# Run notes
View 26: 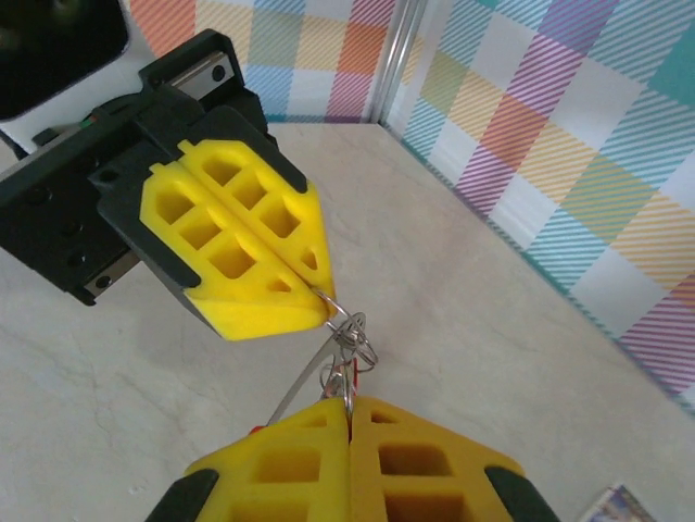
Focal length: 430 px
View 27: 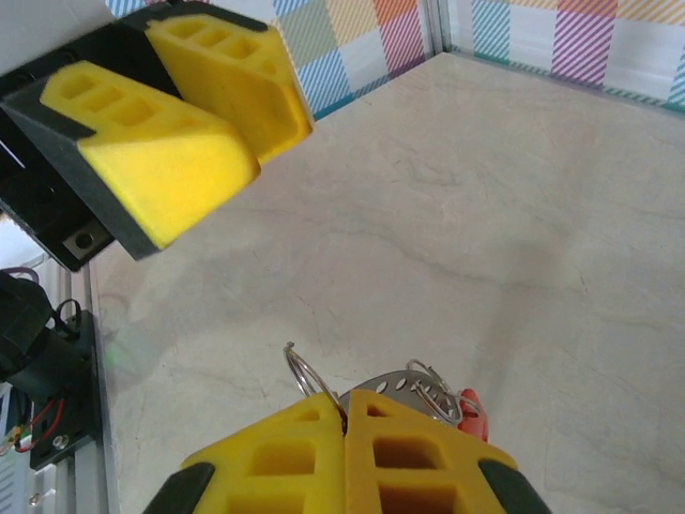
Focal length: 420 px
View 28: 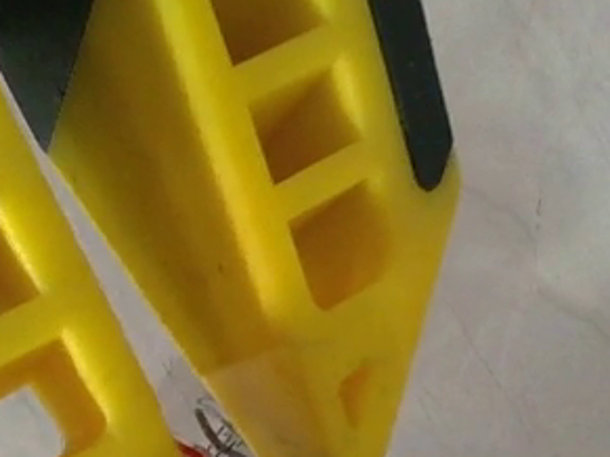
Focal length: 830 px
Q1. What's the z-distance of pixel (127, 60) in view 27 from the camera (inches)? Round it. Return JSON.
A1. {"result_in": 6}

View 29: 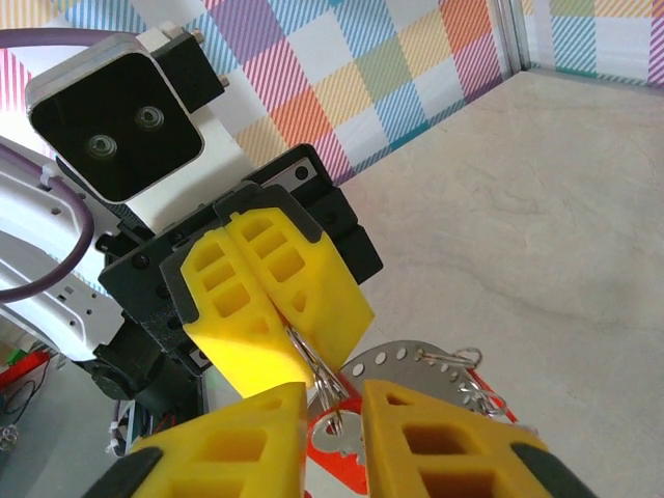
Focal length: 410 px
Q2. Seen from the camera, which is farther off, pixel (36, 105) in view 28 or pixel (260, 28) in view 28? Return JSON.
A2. {"result": "pixel (36, 105) in view 28"}

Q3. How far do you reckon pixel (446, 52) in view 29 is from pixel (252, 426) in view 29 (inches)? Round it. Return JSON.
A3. {"result_in": 32}

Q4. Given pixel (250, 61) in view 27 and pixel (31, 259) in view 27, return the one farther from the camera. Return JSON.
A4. {"result": "pixel (31, 259) in view 27"}

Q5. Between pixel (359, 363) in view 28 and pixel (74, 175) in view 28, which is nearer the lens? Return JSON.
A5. {"result": "pixel (359, 363) in view 28"}

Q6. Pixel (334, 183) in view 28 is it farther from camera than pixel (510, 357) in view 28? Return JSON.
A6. {"result": false}

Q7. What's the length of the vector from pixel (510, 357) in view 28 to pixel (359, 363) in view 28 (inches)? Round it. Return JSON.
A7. {"result_in": 12}

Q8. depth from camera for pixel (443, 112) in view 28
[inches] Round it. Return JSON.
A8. {"result_in": 3}

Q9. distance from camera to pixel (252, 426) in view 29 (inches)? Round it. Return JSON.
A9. {"result_in": 3}

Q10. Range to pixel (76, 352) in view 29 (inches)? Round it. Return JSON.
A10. {"result_in": 16}

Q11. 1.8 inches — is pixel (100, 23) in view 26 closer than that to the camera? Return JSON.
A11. {"result": false}

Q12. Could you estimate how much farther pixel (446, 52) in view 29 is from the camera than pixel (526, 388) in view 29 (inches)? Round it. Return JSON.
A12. {"result_in": 16}

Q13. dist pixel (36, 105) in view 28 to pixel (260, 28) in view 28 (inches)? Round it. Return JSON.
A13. {"result_in": 2}

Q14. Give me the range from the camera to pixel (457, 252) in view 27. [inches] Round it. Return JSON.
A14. {"result_in": 17}

